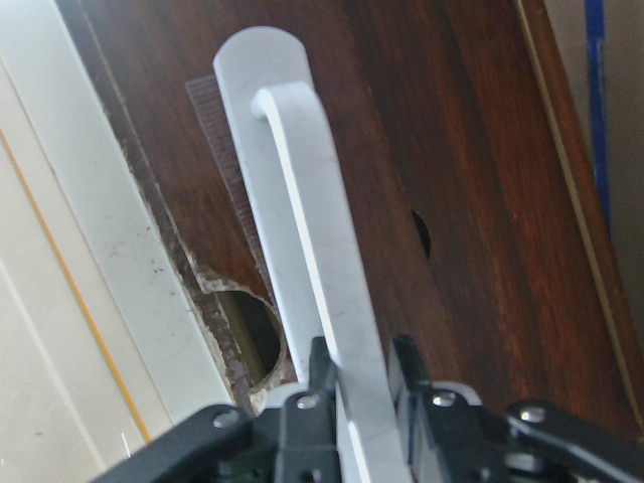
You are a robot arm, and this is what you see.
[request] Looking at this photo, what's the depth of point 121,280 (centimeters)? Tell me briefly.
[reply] Looking through the camera, point 121,280 is about 19.9 centimeters away.
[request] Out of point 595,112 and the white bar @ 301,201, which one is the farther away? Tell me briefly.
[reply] For point 595,112 versus the white bar @ 301,201, the deeper object is point 595,112.
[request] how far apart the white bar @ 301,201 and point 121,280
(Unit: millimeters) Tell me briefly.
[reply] distance from the white bar @ 301,201 to point 121,280 is roughly 113 millimeters
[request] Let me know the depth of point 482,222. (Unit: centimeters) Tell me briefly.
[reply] Along the camera's viewing axis, point 482,222 is 22.8 centimeters out.
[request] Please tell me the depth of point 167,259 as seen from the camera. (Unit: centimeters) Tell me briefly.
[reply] The distance between the lens and point 167,259 is 20.2 centimeters.
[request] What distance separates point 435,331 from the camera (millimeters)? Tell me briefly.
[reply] In camera coordinates, point 435,331 has a depth of 185 millimeters.
